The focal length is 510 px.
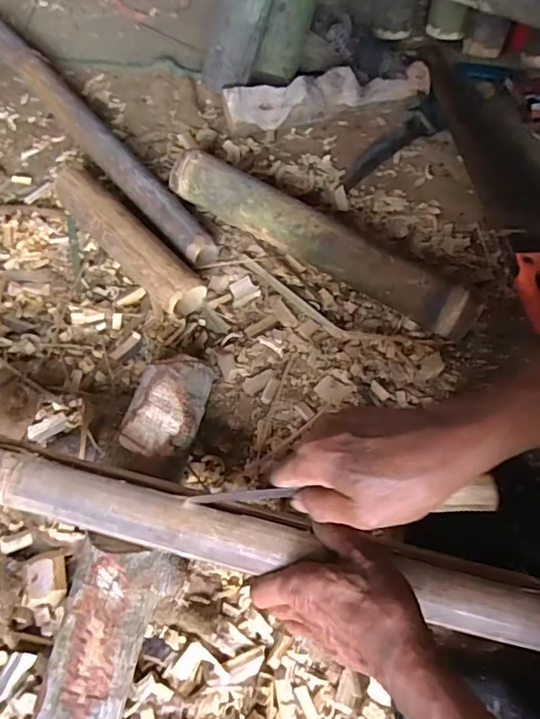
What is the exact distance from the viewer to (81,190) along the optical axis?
0.62 meters

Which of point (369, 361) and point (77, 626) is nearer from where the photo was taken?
point (77, 626)

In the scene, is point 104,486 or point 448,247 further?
point 448,247

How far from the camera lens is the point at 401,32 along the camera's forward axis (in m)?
0.83

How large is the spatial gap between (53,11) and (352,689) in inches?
43.53

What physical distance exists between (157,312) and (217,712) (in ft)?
1.33

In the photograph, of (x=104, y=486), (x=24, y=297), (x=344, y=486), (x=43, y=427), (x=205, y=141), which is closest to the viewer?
(x=344, y=486)

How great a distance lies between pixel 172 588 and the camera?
1.539 ft

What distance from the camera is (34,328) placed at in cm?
60.5

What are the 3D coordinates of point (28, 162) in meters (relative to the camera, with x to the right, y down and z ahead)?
(-0.356, -0.290, 0.728)

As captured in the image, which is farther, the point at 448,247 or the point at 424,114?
the point at 424,114

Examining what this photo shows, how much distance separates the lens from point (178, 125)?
2.482 feet

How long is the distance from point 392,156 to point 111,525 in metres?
0.61

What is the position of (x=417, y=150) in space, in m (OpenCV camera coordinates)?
(0.215, -0.304, 0.746)

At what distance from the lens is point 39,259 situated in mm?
648

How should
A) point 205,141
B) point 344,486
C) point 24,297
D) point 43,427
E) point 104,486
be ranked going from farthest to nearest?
point 205,141 > point 24,297 > point 43,427 > point 104,486 > point 344,486

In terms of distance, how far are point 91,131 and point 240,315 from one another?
1.129ft

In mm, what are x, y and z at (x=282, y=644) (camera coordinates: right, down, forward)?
(10, 255, 478)

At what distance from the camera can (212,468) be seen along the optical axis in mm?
546

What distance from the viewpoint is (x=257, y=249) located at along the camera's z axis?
2.163 ft

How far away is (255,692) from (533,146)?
777mm

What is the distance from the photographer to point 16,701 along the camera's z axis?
0.44m

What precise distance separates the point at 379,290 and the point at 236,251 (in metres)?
0.19
